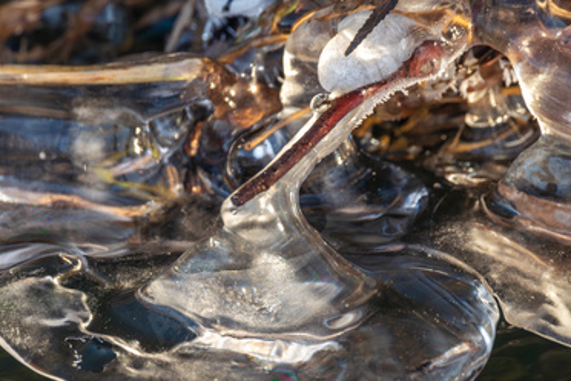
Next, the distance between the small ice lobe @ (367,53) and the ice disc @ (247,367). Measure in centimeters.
Approx. 7.1 cm.
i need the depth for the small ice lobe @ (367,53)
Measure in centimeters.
Approx. 27.8 cm.
